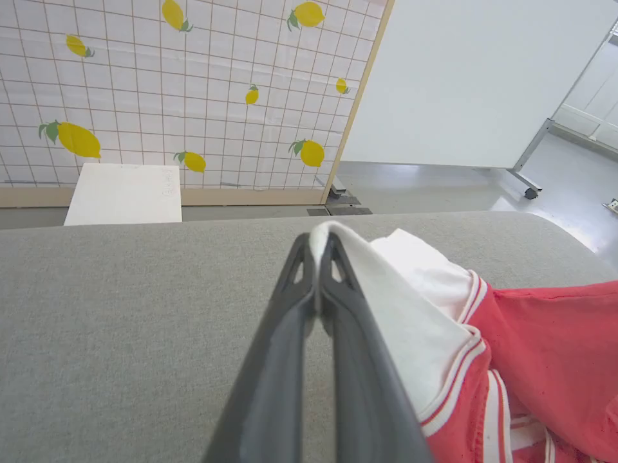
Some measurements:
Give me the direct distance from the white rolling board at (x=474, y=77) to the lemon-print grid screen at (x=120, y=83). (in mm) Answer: Roughly 1183 millimeters in a straight line.
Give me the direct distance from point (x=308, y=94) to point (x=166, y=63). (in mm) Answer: Roughly 347 millimeters in a straight line.
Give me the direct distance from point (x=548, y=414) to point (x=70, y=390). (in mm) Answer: Roughly 368 millimeters in a straight line.
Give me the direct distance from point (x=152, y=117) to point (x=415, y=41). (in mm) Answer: Roughly 837 millimeters in a straight line.
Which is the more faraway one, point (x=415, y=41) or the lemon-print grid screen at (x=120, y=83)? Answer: That's point (x=415, y=41).
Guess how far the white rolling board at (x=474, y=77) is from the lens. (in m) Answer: Somewhere near 1.160 meters.
